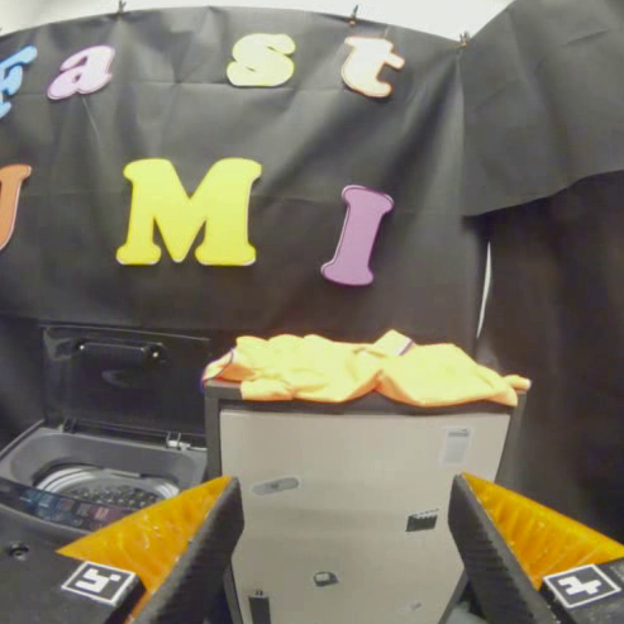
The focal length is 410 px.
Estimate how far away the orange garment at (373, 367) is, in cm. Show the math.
Physical size: about 35.2 cm
Opposite edges: (216, 361), (497, 372)
Size in the image = sqrt((497 - 216)^2 + (372 - 361)^2) = 281 px
Depth = focal length * physical size / size in the image = 410 * 35.2 / 281 = 51.4 cm
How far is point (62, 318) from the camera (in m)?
0.893
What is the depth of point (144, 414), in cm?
67.5
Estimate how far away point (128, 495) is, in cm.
57.8
